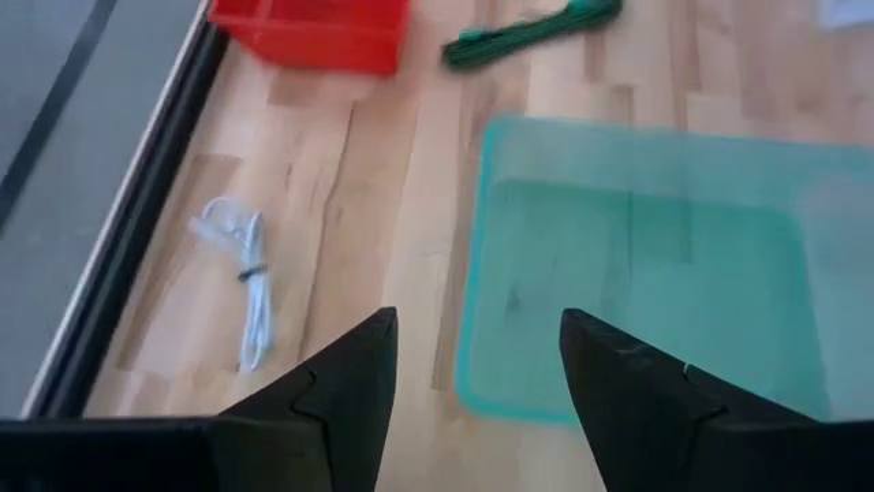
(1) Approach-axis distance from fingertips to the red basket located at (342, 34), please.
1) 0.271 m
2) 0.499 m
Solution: 1) 0.271 m
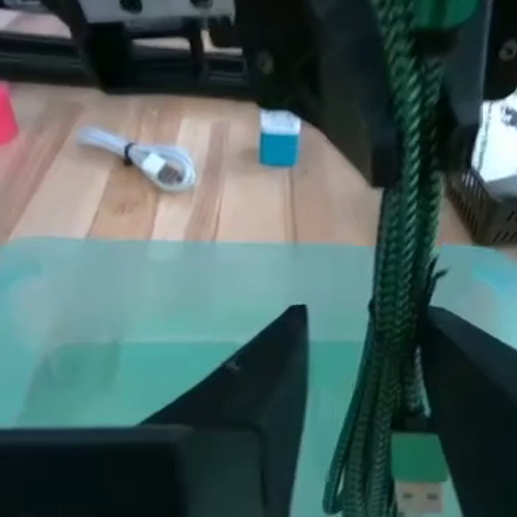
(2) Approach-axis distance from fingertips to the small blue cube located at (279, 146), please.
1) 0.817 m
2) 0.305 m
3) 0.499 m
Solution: 2) 0.305 m
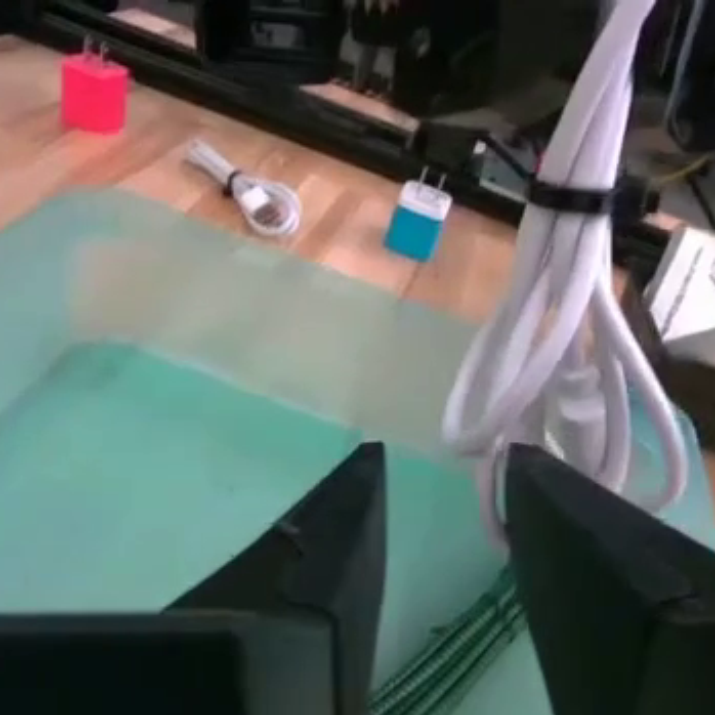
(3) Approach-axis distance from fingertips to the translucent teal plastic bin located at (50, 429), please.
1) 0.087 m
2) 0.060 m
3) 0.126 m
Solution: 3) 0.126 m
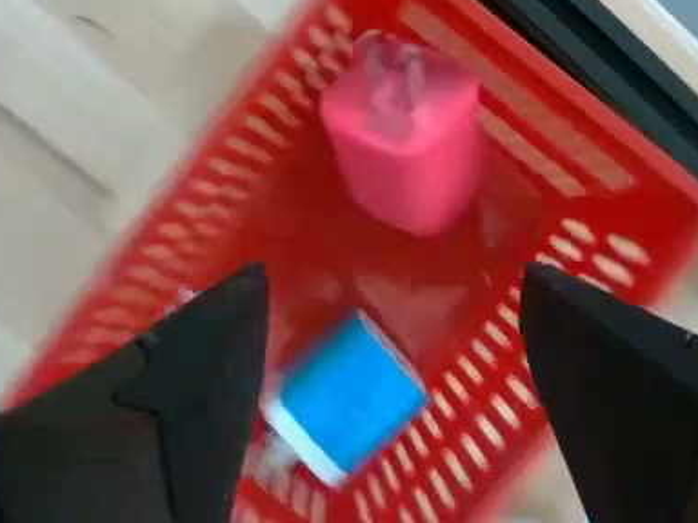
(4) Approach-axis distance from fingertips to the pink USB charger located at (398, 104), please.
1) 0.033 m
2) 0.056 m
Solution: 2) 0.056 m
